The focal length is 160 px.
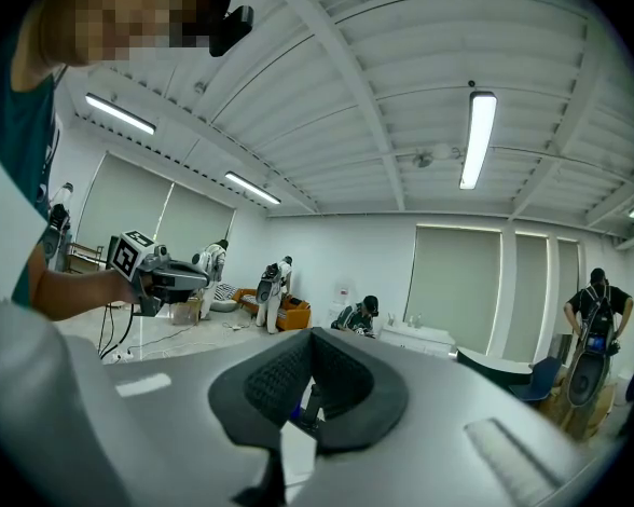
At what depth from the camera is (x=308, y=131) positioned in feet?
5.488

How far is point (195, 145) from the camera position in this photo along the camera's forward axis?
205.9 cm

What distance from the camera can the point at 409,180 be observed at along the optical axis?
2.167m

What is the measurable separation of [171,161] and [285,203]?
2958mm

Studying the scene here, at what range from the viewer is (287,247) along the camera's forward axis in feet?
14.276

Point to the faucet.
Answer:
[307, 400]

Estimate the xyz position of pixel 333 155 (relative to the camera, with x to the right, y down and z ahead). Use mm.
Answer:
(239, -1355, 2056)

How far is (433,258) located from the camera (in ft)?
8.551

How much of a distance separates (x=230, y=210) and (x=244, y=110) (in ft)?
10.741

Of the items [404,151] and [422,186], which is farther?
[422,186]

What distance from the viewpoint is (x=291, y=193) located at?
314.0cm

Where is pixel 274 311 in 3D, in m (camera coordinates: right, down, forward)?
(-0.834, 1.144, 3.076)

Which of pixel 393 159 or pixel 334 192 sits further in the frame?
pixel 334 192

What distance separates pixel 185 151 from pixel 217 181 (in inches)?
48.20

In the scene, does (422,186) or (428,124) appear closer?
(428,124)

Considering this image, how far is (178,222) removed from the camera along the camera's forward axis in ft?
10.439

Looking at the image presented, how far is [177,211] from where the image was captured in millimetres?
3117

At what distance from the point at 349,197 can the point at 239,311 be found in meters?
3.683
